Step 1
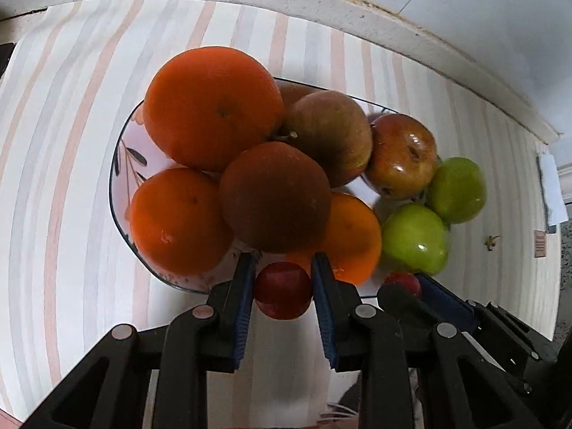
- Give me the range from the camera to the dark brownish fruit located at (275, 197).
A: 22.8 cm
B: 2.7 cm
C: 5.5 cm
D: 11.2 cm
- D
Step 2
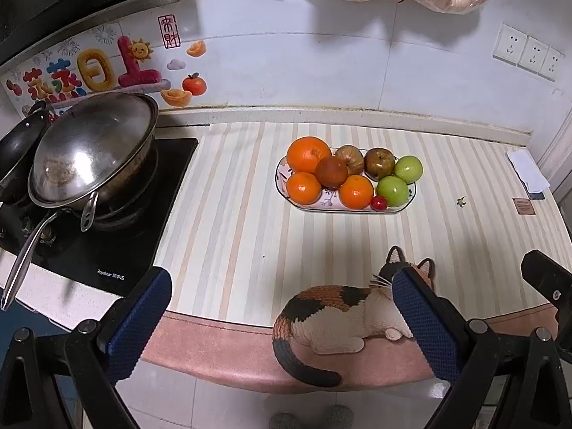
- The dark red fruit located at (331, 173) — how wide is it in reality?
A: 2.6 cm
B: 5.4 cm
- B
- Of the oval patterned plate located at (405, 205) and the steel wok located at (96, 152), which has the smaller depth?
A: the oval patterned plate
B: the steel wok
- B
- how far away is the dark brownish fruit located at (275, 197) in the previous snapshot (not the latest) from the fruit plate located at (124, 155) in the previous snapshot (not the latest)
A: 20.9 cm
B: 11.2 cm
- B
